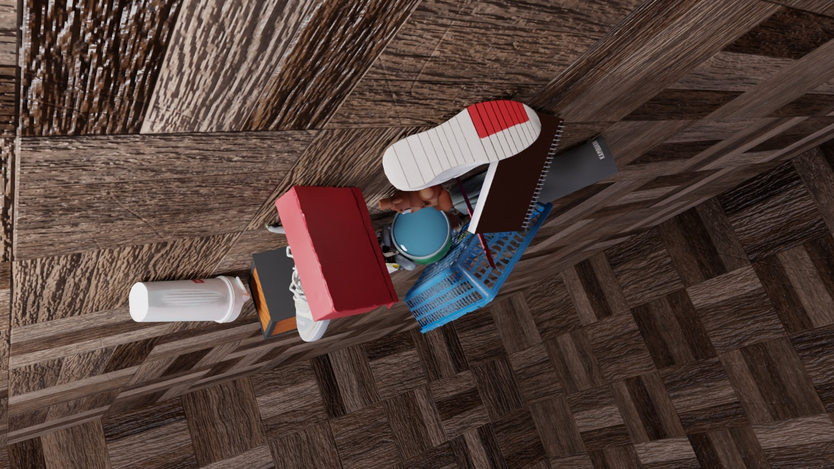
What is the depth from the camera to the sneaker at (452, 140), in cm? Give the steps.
Opposite edges: (384, 172), (536, 113)
Real size across the line of sight ≈ 25.0 cm
Size in the image = √((536 − 384)² + (172 − 113)²) = 163 px
Focal length ≈ 600 px
Depth = focal length × real size ÷ size in the image = 600 × 25.0 ÷ 163 = 92.0 cm
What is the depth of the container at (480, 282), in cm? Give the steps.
Opposite edges: (416, 319), (552, 206)
Real size across the line of sight ≈ 37.0 cm
Size in the image = √((552 − 416)² + (319 − 206)²) = 177 px
Depth = focal length × real size ÷ size in the image = 600 × 37.0 ÷ 177 = 125.4 cm
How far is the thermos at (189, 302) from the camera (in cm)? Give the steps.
Opposite edges: (128, 299), (250, 299)
Real size across the line of sight ≈ 23.5 cm
Size in the image = 250 − 128 = 122 px
Depth = focal length × real size ÷ size in the image = 600 × 23.5 ÷ 122 = 115.6 cm
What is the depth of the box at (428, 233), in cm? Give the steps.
Opposite edges: (381, 239), (461, 226)
Real size across the line of sight ≈ 17.5 cm
Size in the image = √((461 − 381)² + (239 − 226)²) = 81 px
Depth = focal length × real size ÷ size in the image = 600 × 17.5 ÷ 81 = 129.6 cm
